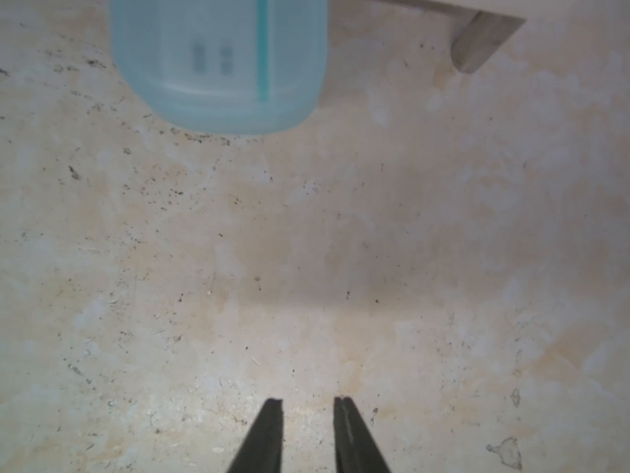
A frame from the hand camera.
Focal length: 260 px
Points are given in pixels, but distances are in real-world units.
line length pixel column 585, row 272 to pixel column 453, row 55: 0.169 m
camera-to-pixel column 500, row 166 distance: 0.189 m
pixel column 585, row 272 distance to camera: 0.191 m
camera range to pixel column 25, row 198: 0.158 m
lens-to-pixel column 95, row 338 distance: 0.155 m
